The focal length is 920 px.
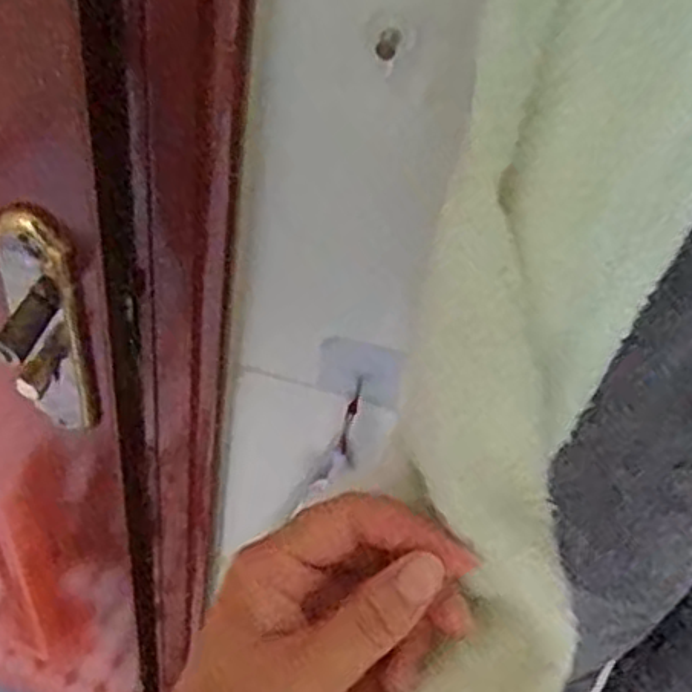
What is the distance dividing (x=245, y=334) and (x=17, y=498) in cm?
105.0

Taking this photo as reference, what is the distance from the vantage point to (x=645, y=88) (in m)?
0.270

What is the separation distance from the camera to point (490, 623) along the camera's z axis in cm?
30.3

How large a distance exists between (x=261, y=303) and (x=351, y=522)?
273 millimetres

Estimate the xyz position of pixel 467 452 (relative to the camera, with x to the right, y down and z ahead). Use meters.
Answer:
(0.036, 0.033, 0.282)

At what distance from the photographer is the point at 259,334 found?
22.42 inches

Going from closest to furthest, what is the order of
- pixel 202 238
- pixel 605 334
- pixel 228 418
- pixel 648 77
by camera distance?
pixel 648 77
pixel 605 334
pixel 202 238
pixel 228 418

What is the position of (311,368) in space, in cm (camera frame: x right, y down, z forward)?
(-2.3, 1.5, 58.1)

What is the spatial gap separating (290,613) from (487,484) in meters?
0.074

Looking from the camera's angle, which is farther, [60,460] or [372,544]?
[60,460]

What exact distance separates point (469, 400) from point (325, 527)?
6.3 cm

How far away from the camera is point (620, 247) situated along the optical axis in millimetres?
289

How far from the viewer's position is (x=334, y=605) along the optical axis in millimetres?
289

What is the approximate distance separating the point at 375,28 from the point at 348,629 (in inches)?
9.94

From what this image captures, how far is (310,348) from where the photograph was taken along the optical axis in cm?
56.7

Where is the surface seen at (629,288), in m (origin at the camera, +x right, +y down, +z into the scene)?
(0.087, -0.017, 0.295)

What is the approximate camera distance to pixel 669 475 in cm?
38.0

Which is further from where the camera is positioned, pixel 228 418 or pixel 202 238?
pixel 228 418

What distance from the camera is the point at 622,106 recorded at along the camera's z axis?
0.890 feet

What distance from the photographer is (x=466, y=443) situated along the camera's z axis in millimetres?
282

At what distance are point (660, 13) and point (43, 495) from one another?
4.524 ft

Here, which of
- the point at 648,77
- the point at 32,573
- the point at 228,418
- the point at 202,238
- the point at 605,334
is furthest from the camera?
the point at 32,573

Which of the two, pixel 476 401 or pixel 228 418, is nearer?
pixel 476 401
